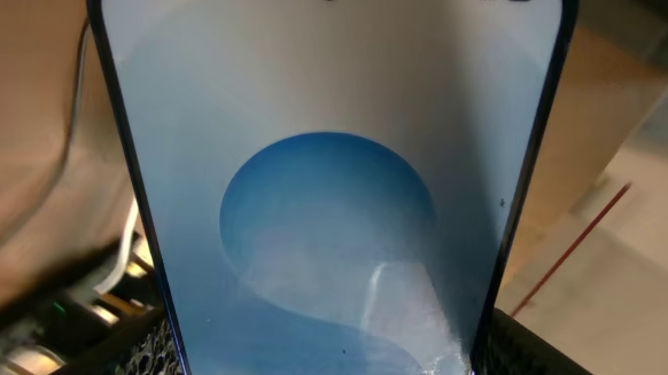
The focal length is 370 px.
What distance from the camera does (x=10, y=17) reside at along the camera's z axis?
252 mm

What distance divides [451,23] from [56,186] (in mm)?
453

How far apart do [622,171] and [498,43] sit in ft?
10.471

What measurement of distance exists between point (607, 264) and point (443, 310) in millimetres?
3150

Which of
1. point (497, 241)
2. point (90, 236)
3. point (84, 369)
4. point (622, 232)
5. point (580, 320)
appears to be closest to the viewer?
point (84, 369)

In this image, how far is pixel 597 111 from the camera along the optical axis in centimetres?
79.4

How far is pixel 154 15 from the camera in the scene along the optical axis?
6.6 centimetres

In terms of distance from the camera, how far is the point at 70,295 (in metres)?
0.495

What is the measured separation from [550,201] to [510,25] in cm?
91.1

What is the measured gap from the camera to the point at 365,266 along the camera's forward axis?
0.295 ft

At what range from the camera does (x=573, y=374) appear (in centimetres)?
6.1

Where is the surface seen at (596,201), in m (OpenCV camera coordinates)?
(1.899, 0.101, 2.686)

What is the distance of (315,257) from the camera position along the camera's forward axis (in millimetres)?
88

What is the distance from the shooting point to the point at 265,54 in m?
0.070

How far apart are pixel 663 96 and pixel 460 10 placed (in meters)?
0.979

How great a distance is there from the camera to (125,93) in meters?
0.072

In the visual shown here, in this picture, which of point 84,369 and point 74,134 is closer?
point 84,369

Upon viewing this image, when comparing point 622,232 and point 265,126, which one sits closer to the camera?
point 265,126

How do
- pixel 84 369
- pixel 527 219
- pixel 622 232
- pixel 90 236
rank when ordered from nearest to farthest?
pixel 84 369
pixel 90 236
pixel 527 219
pixel 622 232

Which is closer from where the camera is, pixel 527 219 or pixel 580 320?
pixel 527 219

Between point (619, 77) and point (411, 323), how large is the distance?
3.030ft

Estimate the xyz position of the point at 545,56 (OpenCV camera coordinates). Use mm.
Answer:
(41, -25, 72)

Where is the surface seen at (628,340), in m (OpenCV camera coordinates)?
(1.862, 0.967, 2.326)
